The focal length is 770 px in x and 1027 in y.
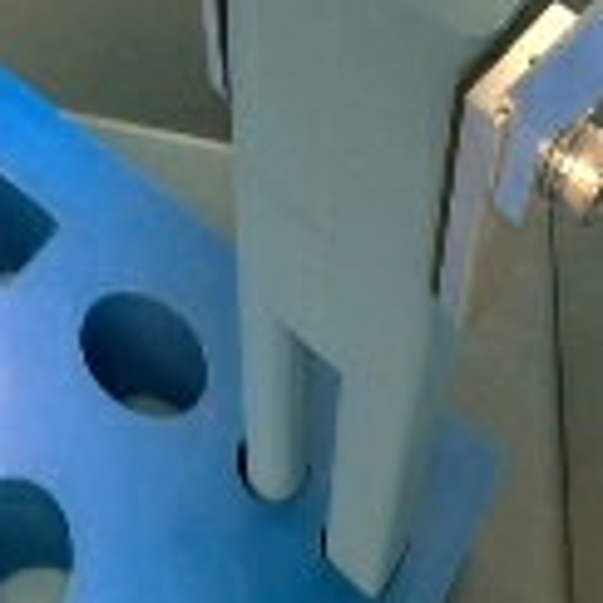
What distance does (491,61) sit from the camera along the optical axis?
4.27 inches

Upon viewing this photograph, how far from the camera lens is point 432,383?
0.513 ft

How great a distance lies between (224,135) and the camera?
0.374m

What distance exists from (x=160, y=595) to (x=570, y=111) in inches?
6.22

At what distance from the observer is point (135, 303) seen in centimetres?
26.5

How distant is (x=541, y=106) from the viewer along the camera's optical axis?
102 mm

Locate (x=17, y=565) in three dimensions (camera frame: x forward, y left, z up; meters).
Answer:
(0.259, 0.095, -0.066)

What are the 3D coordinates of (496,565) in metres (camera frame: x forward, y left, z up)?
(0.278, -0.071, -0.072)

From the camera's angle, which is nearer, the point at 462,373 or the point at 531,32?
the point at 531,32

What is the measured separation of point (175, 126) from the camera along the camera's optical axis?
1.233 feet

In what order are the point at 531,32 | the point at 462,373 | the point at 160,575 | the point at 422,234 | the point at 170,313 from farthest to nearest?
the point at 462,373, the point at 170,313, the point at 160,575, the point at 422,234, the point at 531,32

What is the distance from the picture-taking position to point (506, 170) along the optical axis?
0.110 m

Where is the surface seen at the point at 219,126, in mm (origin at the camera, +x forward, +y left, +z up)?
(371, 39, 63)

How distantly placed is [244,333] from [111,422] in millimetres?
70

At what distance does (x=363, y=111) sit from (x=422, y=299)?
28mm

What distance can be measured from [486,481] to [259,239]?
11.4 centimetres

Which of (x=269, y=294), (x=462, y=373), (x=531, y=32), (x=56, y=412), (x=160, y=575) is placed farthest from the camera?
(x=462, y=373)

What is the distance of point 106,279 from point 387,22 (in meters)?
0.173

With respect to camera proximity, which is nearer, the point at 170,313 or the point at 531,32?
the point at 531,32

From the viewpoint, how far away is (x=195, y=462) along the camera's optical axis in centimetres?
23.4

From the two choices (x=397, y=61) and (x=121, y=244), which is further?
(x=121, y=244)

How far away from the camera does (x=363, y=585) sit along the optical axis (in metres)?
0.214

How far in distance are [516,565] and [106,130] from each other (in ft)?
0.784
